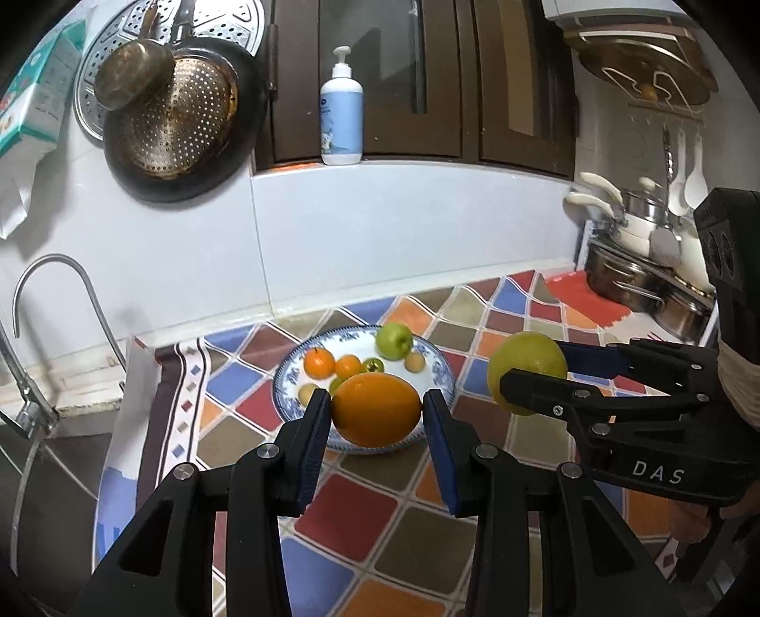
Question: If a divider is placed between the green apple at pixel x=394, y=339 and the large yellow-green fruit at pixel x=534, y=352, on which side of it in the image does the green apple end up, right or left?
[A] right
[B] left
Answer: B

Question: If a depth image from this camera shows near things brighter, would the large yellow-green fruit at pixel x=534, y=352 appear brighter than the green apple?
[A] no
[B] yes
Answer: B

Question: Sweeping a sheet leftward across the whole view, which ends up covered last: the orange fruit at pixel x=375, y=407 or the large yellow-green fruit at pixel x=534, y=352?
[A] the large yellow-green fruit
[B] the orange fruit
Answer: B

